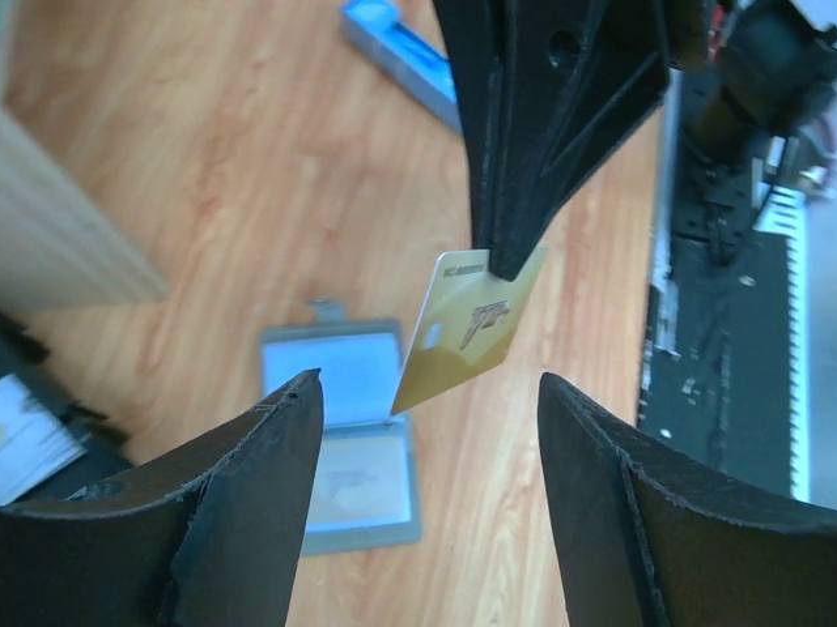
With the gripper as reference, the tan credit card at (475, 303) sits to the right.
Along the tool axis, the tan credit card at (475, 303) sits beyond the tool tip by 40 mm.
